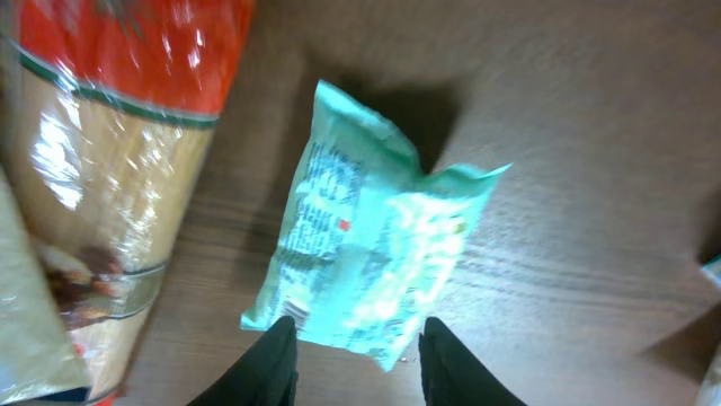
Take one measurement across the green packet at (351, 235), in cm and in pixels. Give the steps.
Actual span: about 7.0 cm
Edge pixels: (287, 206), (446, 280)
Span in pixels = sqrt((446 - 287)^2 + (280 - 206)^2) = 175 px
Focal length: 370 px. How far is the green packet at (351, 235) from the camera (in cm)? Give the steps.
Depth = focal length * actual span / span in pixels = 370 * 7.0 / 175 = 14.8 cm
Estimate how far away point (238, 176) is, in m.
0.17
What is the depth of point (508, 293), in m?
0.21
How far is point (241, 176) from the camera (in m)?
0.17
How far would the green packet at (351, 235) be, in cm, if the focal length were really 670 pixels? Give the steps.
Depth = focal length * actual span / span in pixels = 670 * 7.0 / 175 = 26.8 cm
